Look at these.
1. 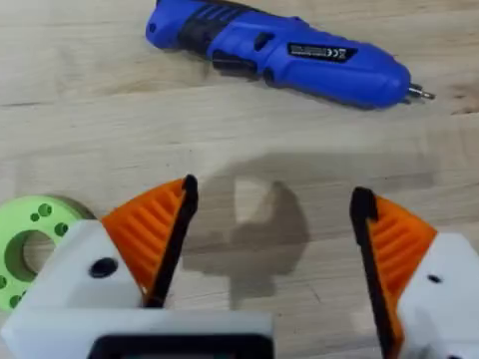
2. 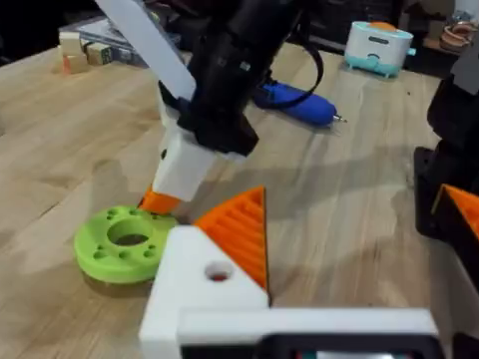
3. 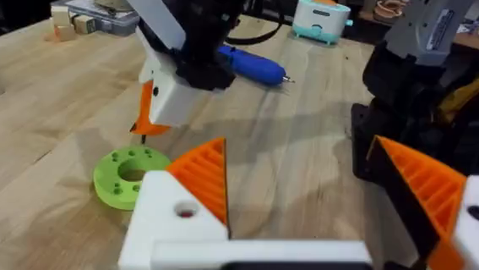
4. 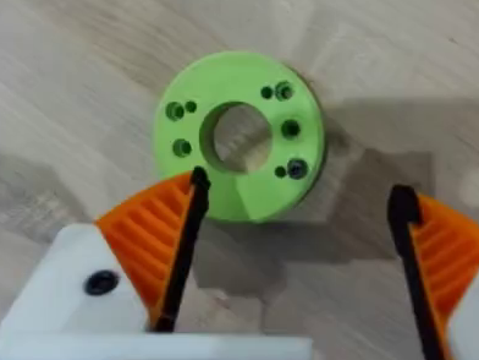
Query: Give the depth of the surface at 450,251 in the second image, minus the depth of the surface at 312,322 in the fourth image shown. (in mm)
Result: 141 mm
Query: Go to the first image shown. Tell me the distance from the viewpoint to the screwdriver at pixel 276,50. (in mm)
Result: about 265 mm
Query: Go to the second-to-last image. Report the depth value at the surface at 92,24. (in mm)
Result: about 663 mm
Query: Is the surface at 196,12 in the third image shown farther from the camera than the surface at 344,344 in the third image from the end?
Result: yes
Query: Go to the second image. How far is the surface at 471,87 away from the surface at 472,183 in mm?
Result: about 116 mm
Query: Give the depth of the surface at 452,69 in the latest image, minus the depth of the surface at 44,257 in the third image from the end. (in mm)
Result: -128 mm
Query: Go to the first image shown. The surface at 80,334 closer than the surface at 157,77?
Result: yes
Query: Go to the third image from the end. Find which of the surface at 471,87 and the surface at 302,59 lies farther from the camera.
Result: the surface at 302,59
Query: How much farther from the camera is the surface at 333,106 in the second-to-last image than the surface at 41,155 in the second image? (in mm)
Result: 110 mm
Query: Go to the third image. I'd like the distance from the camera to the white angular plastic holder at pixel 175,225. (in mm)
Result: about 116 mm
